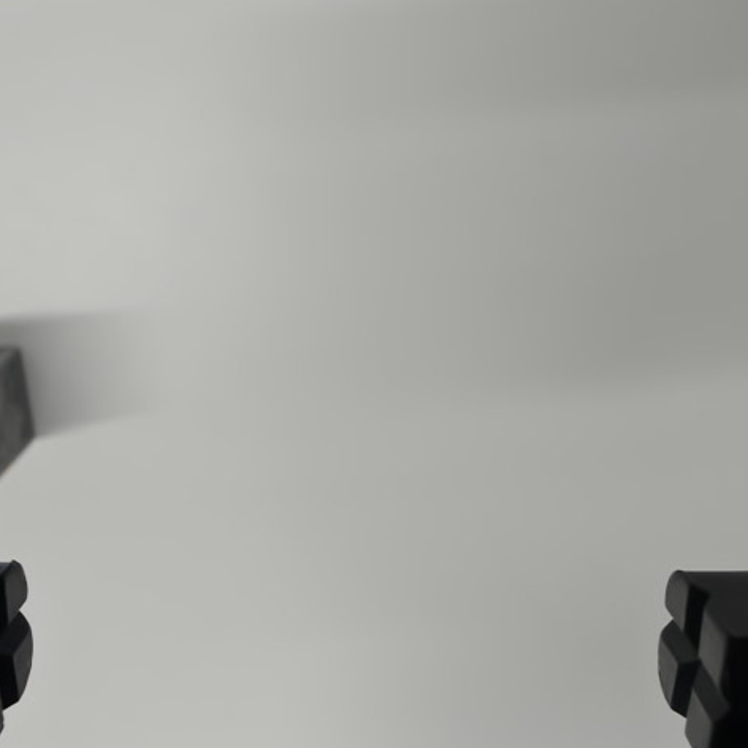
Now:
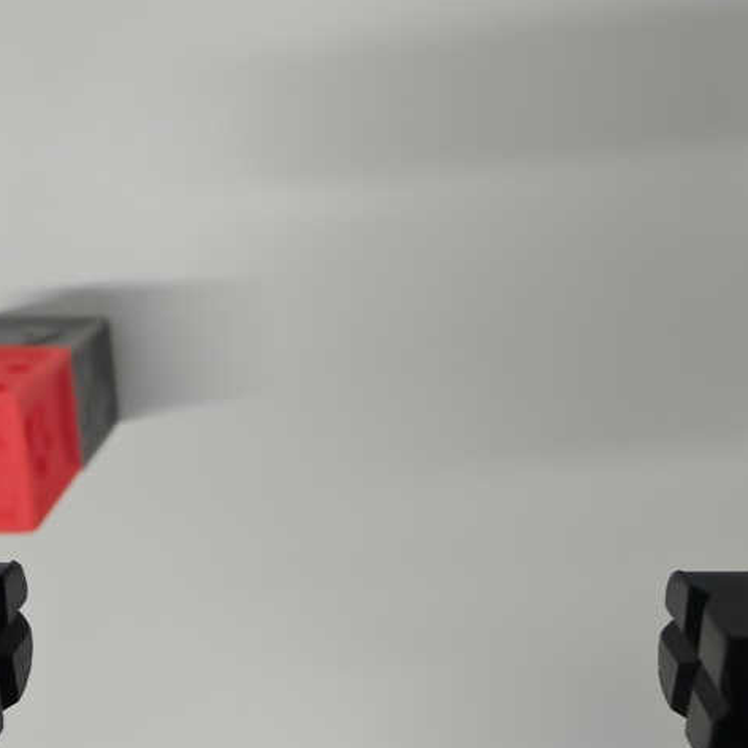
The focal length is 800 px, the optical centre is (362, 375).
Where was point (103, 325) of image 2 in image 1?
[14, 354]
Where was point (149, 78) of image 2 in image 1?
[45, 137]
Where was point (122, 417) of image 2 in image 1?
[38, 434]
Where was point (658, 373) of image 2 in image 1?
[513, 385]
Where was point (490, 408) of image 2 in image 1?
[367, 419]
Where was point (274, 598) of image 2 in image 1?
[185, 592]
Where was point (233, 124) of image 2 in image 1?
[122, 175]
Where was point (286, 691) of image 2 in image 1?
[200, 675]
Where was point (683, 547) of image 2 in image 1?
[547, 538]
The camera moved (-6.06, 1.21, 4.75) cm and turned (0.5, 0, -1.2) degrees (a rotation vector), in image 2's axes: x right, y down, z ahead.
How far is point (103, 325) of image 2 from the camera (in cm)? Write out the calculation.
Same point in image 1: (14, 354)
Lens distortion: small
Corrected for the turn = (14, 354) rotated by (-0.5, 0, 1.2) degrees = (15, 354)
Parallax in x = 15 - 103 = -88 px
Pixels from centre = 15 - 362 = -347 px
Depth = (focal length * move right - pixels from centre * move ahead) / parallax = (800 * (-6.06) - (-347) * 4.75) / (-88) = (-4848 - (-1648.25)) / (-88) = -3199.75 / (-88) = 36.4 cm
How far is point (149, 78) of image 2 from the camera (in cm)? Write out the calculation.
Same point in image 1: (45, 137)
Lens distortion: small
Corrected for the turn = (45, 137) rotated by (-0.5, 0, 1.2) degrees = (51, 138)
Parallax in x = 51 - 149 = -98 px
Pixels from centre = 51 - 362 = -311 px
Depth = (focal length * move right - pixels from centre * move ahead) / parallax = (800 * (-6.06) - (-311) * 4.75) / (-98) = (-4848 - (-1477.25)) / (-98) = -3370.75 / (-98) = 34.4 cm
